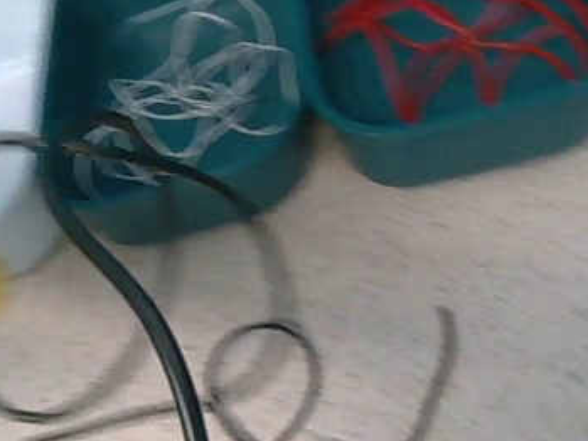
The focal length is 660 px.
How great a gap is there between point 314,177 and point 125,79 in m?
0.18

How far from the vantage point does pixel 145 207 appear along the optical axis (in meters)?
0.36

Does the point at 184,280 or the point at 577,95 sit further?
the point at 184,280

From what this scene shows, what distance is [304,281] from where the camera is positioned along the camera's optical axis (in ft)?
1.21

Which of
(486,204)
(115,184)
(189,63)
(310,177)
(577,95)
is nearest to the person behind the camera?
(577,95)

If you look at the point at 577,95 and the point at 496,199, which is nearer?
the point at 577,95

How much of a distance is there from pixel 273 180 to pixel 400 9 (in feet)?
0.55

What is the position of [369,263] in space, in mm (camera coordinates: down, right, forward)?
(24, 40, 367)

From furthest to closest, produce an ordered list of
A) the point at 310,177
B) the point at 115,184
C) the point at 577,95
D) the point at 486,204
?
the point at 115,184
the point at 310,177
the point at 486,204
the point at 577,95

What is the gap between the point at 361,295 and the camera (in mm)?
358

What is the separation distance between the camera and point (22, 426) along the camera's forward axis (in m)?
0.36

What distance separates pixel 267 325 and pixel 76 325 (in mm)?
121

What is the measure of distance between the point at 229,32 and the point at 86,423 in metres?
0.30

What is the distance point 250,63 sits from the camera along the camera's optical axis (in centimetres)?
47.1

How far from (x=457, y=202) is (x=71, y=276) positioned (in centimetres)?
23.6

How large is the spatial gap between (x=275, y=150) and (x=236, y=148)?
0.289 ft

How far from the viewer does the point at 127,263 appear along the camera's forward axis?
0.40 meters

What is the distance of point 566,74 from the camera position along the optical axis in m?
0.40

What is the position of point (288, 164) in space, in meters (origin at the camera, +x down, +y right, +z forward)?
(-0.030, -0.004, 0.370)

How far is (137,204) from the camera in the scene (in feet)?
1.15

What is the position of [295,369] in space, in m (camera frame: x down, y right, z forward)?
(0.078, 0.001, 0.341)

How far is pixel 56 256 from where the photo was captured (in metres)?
0.42

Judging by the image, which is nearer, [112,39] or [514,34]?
[514,34]
